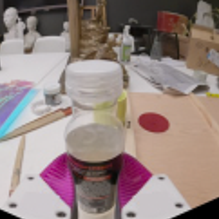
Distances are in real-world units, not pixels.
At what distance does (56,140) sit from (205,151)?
0.370m

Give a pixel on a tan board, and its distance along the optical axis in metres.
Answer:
[198,144], 0.360 metres

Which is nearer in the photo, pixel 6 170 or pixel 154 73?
pixel 6 170

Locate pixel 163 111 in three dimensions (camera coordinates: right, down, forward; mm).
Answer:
(175, 9, 490)

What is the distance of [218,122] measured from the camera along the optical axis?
1.443ft

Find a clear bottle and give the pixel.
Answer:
(95, 162)

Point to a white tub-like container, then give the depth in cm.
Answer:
(95,84), 8.5 cm

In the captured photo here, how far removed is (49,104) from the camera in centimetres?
48.3

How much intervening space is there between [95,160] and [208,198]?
0.923 feet

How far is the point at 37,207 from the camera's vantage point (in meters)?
0.066

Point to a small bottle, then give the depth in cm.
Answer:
(125, 48), 84.1 cm

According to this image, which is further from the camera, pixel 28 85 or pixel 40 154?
pixel 28 85

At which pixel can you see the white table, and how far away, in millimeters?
(145, 85), 661 millimeters

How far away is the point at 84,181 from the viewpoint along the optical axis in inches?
4.45

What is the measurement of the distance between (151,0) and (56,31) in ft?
5.447

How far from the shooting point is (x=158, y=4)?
6.896ft

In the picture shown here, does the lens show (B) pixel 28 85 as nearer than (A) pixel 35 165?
No

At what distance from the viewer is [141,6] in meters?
2.122

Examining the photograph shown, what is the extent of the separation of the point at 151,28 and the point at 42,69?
1.677m

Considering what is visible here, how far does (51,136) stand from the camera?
367 mm

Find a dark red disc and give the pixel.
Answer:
(152,122)

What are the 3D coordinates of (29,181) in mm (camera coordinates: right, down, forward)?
(-51, 50, 87)

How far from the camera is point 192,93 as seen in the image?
628mm
